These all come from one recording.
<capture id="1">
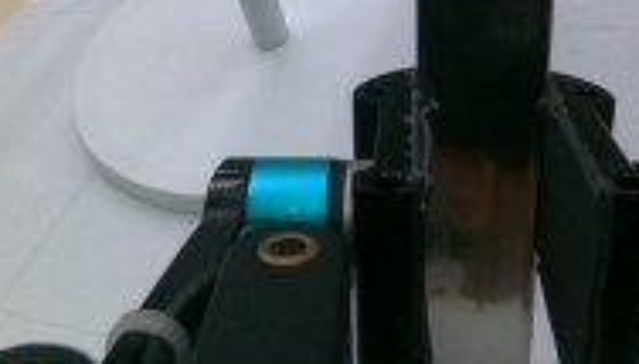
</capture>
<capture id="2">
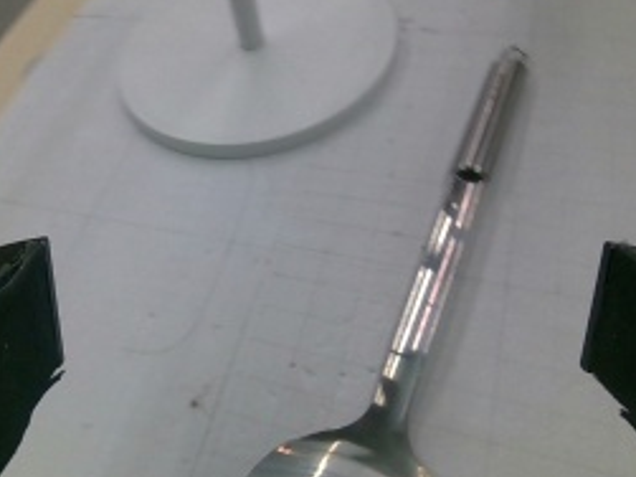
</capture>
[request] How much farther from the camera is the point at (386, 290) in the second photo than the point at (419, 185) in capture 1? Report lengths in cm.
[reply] 21.6 cm
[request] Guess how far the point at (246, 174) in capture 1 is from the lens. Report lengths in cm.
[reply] about 9.0 cm
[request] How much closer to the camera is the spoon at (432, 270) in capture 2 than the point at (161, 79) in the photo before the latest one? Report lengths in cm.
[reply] 8.1 cm
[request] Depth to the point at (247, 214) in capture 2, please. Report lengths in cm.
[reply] about 33.2 cm
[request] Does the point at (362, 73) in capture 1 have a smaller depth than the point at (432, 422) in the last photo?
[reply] no
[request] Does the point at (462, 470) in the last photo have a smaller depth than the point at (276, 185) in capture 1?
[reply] no
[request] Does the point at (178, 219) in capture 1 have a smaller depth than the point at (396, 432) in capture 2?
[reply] no
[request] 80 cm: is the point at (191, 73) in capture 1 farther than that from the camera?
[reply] no
